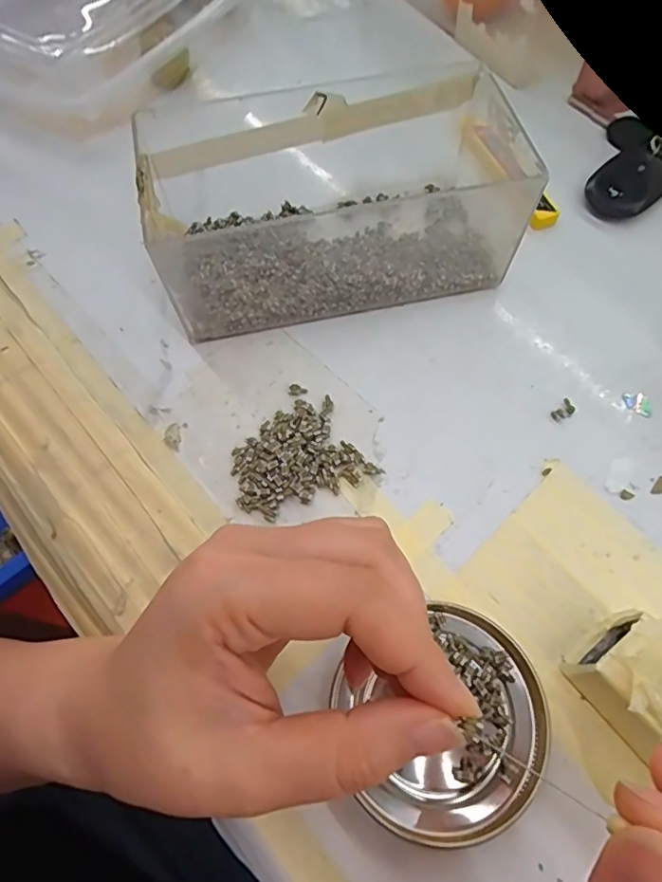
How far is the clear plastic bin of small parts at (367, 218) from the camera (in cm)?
28.6
